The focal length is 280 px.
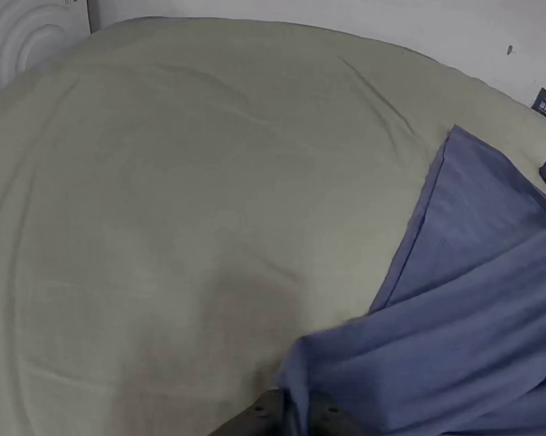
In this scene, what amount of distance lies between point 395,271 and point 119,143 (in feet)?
0.808

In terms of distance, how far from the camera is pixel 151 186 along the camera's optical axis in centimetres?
19.2

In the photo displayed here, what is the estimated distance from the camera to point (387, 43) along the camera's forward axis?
0.804 m

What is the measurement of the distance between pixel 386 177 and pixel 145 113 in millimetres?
239

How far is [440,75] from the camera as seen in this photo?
59.2 cm

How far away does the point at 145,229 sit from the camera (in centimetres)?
16.9

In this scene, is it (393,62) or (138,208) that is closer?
(138,208)

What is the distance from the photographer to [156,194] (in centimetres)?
18.7

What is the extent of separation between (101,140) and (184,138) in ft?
0.280

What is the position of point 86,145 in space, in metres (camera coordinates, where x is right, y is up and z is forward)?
(-0.175, 0.077, 0.228)

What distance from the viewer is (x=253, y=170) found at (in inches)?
8.12

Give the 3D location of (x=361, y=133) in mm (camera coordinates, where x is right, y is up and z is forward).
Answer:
(85, 87, 262)

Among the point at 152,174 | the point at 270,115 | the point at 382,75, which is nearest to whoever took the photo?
the point at 152,174

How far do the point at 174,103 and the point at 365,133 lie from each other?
197mm

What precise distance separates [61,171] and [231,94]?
0.188 meters

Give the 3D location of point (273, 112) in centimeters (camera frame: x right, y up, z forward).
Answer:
(-0.1, 10.6, 27.1)

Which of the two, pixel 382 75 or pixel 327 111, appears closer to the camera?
pixel 327 111

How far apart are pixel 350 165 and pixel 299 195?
6.0 cm

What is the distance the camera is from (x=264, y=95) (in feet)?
0.976

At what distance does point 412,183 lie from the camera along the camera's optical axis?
215mm

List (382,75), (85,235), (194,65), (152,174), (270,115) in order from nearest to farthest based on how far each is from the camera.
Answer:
1. (85,235)
2. (152,174)
3. (270,115)
4. (194,65)
5. (382,75)

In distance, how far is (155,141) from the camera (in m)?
0.229

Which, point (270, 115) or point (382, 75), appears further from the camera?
point (382, 75)
